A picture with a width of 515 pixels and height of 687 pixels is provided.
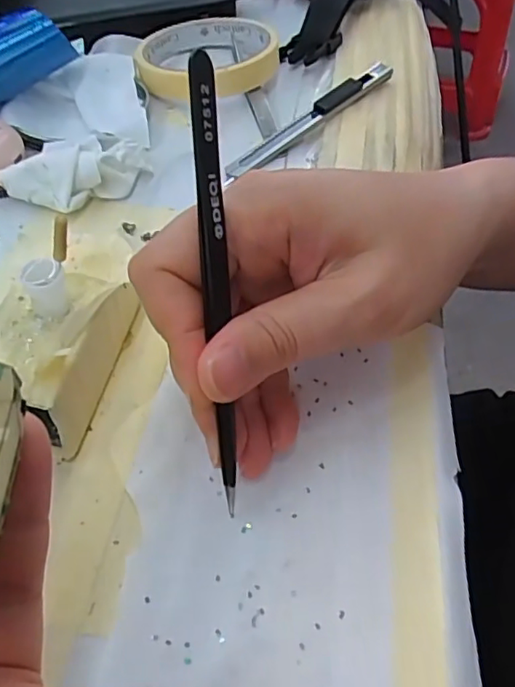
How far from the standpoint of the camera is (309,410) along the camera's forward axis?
211 mm

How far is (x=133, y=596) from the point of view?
0.171m

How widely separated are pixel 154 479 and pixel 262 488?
0.037 meters

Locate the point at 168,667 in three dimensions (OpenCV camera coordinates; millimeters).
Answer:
(-25, 90, 158)

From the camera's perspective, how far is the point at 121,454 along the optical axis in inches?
7.81

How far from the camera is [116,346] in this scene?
22.2 cm

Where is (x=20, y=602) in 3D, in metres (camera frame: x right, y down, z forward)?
(-0.050, 0.055, 0.120)

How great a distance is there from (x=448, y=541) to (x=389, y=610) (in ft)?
0.101

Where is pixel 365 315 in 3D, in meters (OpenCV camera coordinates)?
(0.032, -0.008, 0.171)

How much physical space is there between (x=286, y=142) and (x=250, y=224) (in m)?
0.169

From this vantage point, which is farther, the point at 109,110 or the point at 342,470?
the point at 109,110

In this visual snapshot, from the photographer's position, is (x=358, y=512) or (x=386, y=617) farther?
(x=358, y=512)

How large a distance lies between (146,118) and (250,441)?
0.217 m

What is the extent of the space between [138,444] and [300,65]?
287 millimetres

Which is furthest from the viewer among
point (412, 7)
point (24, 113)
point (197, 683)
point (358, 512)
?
point (412, 7)

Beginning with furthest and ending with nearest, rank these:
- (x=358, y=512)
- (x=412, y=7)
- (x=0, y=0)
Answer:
1. (x=412, y=7)
2. (x=0, y=0)
3. (x=358, y=512)

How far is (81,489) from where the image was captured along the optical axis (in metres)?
0.192

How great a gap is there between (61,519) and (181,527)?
0.039 meters

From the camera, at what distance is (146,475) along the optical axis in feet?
0.637

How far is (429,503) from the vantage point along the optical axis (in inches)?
7.49

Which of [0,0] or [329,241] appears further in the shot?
[0,0]

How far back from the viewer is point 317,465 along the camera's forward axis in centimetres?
19.8

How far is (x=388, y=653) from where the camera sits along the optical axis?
6.29 inches
